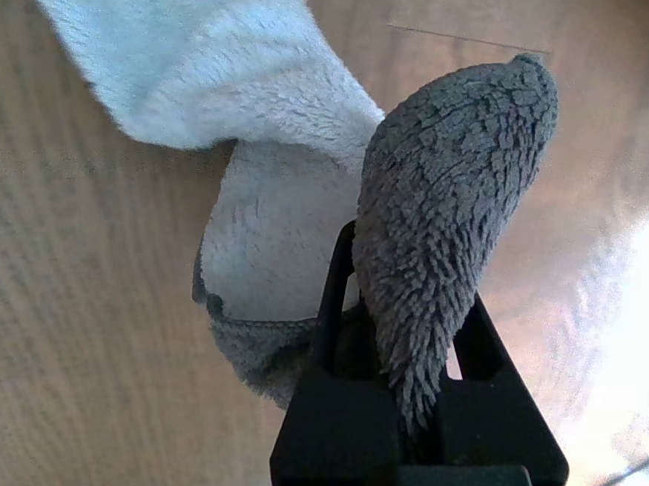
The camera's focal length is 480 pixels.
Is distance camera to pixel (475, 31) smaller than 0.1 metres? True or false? False
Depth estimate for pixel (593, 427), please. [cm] I'd estimate 57.8 centimetres.
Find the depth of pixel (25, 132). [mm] Around 185 millimetres.
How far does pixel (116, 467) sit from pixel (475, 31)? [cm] About 31.1 centimetres apart.
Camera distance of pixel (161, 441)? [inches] Looks like 10.8 inches.
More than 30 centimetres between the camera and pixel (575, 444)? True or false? True
